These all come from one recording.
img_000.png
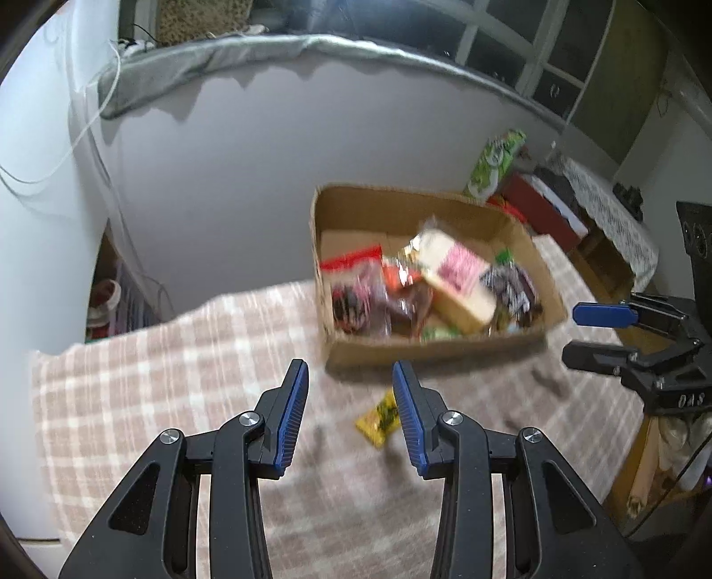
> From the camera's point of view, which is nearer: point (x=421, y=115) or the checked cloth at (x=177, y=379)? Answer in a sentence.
In the depth comparison of point (x=421, y=115) and the checked cloth at (x=177, y=379), the closer one is the checked cloth at (x=177, y=379).
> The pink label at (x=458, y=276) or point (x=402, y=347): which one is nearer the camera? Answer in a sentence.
Between the pink label at (x=458, y=276) and point (x=402, y=347), the one closer to the camera is point (x=402, y=347).
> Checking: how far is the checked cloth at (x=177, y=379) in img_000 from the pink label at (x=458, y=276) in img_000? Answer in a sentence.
The pink label at (x=458, y=276) in img_000 lies at a distance from the checked cloth at (x=177, y=379) in img_000 of about 266 mm.
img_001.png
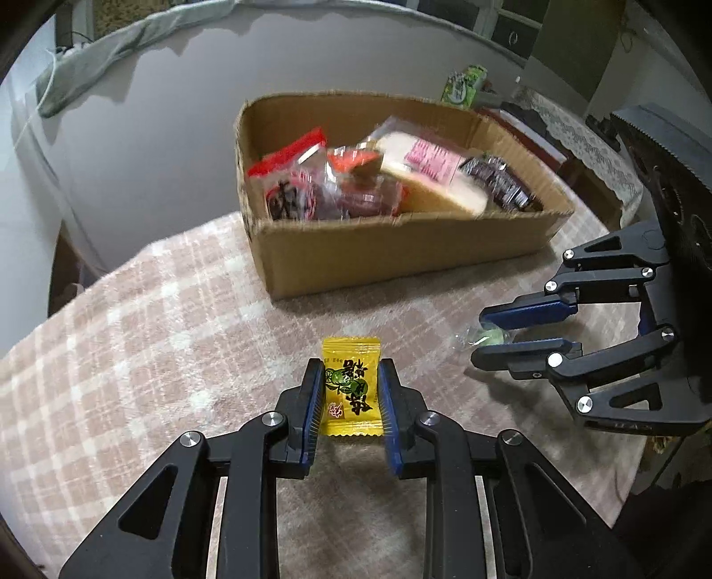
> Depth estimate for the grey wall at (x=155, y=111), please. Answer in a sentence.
The grey wall at (x=155, y=111) has a depth from the camera of 327 mm.
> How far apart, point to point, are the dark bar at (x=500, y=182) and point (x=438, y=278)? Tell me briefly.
Straight-line distance, the dark bar at (x=500, y=182) to point (x=438, y=278): 92 mm.
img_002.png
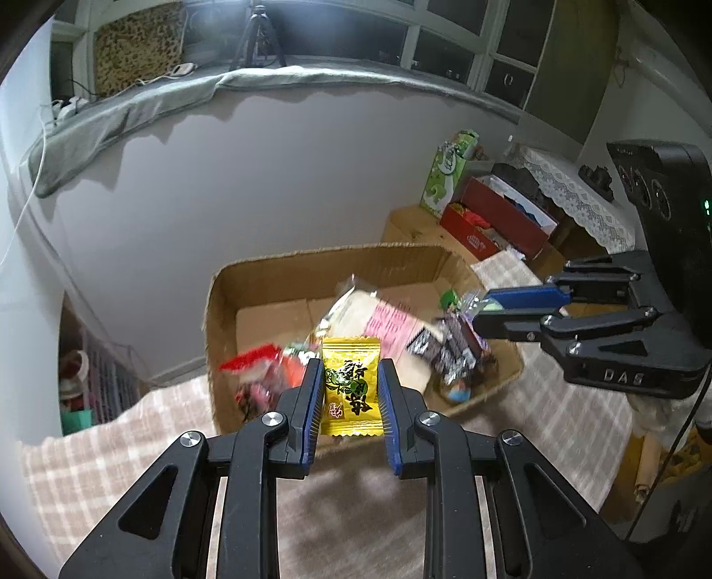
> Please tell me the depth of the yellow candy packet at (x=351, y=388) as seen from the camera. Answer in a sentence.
Along the camera's viewing axis, the yellow candy packet at (x=351, y=388) is 117 mm out.
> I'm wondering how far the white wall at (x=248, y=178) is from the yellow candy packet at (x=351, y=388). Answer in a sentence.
In the real scene, the yellow candy packet at (x=351, y=388) and the white wall at (x=248, y=178) are separated by 537 mm, point to point.
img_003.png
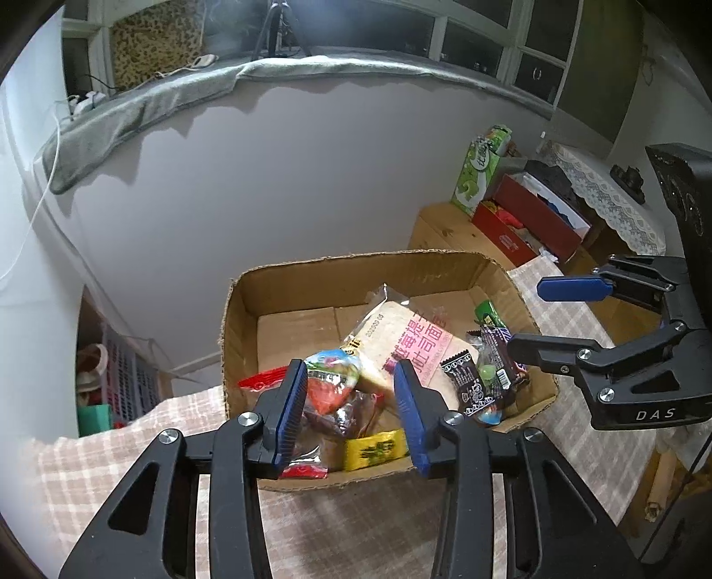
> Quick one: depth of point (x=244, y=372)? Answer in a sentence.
Point (x=244, y=372) is at a depth of 200 mm.
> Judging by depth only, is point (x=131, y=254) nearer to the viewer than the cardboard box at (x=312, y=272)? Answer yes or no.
No.
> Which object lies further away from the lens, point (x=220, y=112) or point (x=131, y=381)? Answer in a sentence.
In this photo, of point (x=220, y=112) and point (x=131, y=381), the more distant one is point (x=131, y=381).
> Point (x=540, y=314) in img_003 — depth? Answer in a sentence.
Point (x=540, y=314) in img_003 has a depth from the camera of 298 mm.
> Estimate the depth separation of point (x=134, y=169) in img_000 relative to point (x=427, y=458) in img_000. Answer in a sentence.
Taking point (x=427, y=458) in img_000 as the reference, point (x=134, y=169) in img_000 is farther away by 321 mm.
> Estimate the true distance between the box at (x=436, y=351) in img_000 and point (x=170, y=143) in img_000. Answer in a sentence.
The box at (x=436, y=351) in img_000 and point (x=170, y=143) in img_000 are 580 mm apart.
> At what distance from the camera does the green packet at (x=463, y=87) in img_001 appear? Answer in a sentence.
From where the picture was taken, the green packet at (x=463, y=87) in img_001 is about 609 mm away.
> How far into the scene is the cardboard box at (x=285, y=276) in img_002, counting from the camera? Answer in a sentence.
The cardboard box at (x=285, y=276) in img_002 has a depth from the camera of 261 mm.
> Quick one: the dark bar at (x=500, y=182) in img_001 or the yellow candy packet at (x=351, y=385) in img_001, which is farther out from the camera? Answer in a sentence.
Given the yellow candy packet at (x=351, y=385) in img_001 and the dark bar at (x=500, y=182) in img_001, the farther one from the lens is the dark bar.
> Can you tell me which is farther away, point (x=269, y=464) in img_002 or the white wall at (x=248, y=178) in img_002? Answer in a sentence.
Out of point (x=269, y=464) in img_002 and the white wall at (x=248, y=178) in img_002, the one further from the camera is the white wall at (x=248, y=178) in img_002.
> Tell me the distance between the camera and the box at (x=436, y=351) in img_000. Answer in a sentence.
The estimated depth of the box at (x=436, y=351) in img_000 from the camera is 203 mm.
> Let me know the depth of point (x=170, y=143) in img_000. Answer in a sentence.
Judging by eye, point (x=170, y=143) in img_000 is 392 mm from the camera.
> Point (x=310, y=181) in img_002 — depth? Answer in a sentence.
The image puts point (x=310, y=181) in img_002 at a depth of 611 mm.
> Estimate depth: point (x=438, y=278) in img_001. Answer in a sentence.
Point (x=438, y=278) in img_001 is at a depth of 185 mm.
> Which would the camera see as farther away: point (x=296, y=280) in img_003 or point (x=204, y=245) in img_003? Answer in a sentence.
When point (x=296, y=280) in img_003 and point (x=204, y=245) in img_003 are compared by camera distance, the farther is point (x=204, y=245) in img_003.
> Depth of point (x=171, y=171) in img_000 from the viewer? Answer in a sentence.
Point (x=171, y=171) in img_000 sits 441 mm from the camera.
